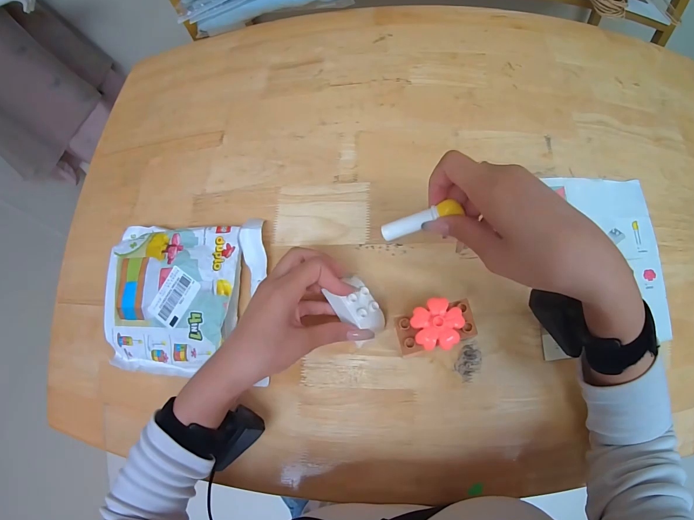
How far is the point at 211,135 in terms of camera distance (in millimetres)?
459

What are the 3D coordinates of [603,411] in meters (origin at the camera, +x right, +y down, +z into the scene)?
(0.194, 0.112, 0.203)

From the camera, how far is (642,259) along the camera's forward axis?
1.031ft

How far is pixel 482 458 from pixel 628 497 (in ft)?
0.500

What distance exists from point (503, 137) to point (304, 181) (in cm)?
24.5

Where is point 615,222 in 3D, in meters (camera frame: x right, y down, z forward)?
(0.312, -0.048, 0.333)

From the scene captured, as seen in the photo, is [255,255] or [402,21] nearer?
[255,255]

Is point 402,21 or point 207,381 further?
point 402,21

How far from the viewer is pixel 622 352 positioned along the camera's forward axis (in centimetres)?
17.4

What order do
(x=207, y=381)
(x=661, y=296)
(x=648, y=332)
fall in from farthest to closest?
(x=661, y=296) → (x=207, y=381) → (x=648, y=332)

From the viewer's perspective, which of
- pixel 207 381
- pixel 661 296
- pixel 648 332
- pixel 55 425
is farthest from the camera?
pixel 55 425

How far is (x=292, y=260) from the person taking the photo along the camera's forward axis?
0.313m

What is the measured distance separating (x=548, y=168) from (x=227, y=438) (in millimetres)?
444

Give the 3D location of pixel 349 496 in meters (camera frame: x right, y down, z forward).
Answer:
(0.001, 0.228, 0.294)

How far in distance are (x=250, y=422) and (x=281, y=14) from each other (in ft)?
1.968

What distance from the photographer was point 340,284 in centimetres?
31.2

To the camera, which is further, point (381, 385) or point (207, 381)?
point (381, 385)

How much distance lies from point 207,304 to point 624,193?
49.8 cm

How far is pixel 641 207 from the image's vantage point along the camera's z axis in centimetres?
32.8

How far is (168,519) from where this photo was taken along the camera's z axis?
0.700 ft

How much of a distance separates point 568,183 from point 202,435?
45.1 cm

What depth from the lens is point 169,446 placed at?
0.232m

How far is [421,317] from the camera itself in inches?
10.50
